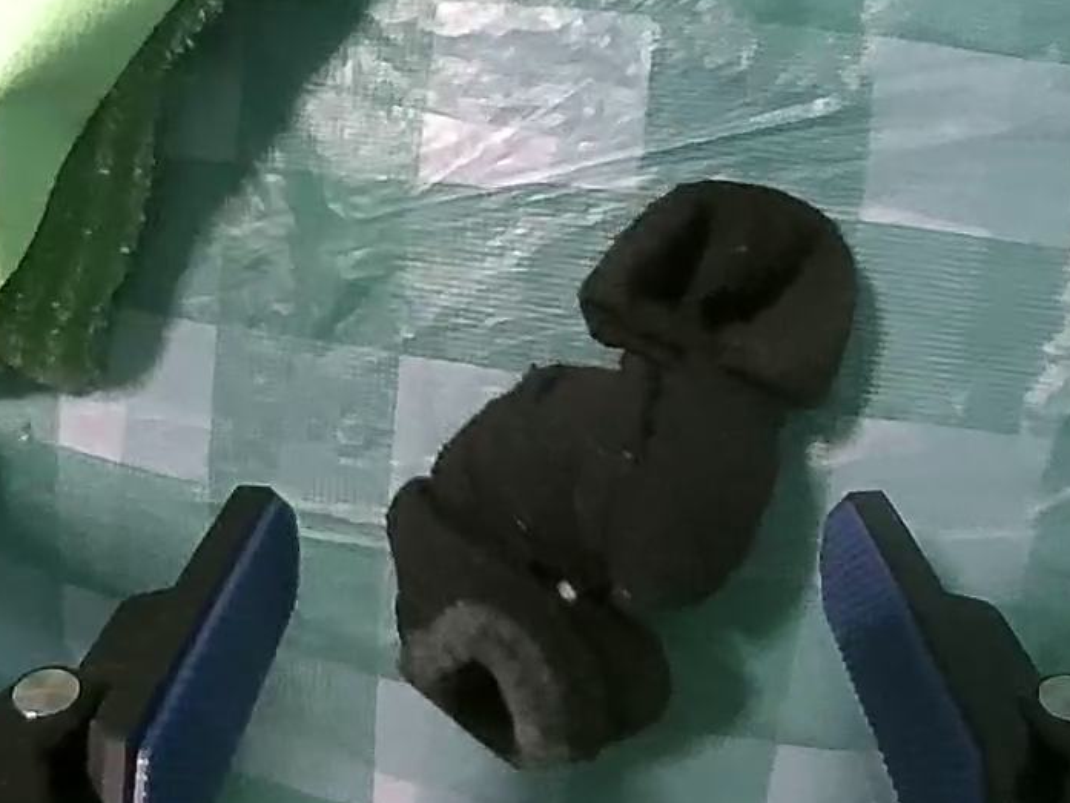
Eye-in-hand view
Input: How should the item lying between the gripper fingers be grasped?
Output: Close the fingers around its bunched middle.
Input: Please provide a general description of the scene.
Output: A bunched-up, dark fabric item resembling a sock lies on a shiny checked covering. Two gripper fingers with blue inner pads extend into view from the lower left and lower right. Part of a green object is visible in the upper-left corner.
Input: Can I get the width of the rolled black sock at [611, 489]? Measure in millimeters.
Output: 41
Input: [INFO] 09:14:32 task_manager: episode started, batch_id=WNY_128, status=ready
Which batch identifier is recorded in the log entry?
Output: WNY_128
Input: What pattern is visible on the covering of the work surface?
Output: The covering bears a checked pattern of green and whitish squares.
